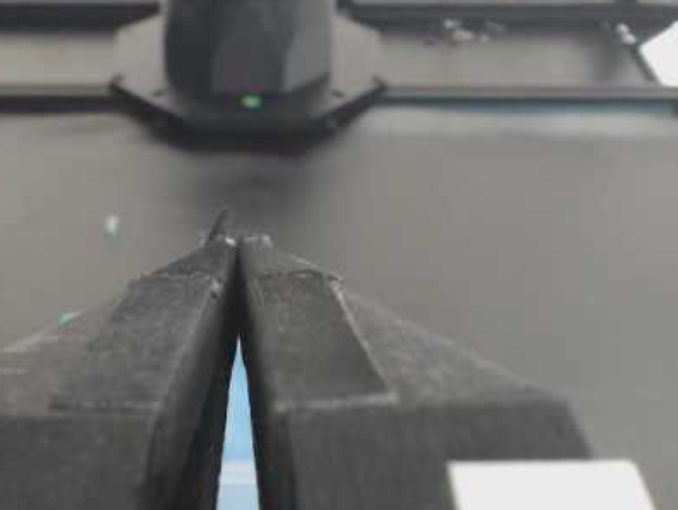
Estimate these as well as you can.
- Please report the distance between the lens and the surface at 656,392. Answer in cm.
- 58.3 cm from the camera.
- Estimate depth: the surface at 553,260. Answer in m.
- About 0.683 m from the camera.
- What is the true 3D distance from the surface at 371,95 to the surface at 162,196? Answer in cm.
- Somewhere around 20.2 cm.
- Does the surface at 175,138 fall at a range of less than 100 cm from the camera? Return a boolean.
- True
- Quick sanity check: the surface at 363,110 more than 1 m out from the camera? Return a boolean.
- False
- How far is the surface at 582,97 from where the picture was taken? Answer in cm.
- Looks like 87.0 cm.
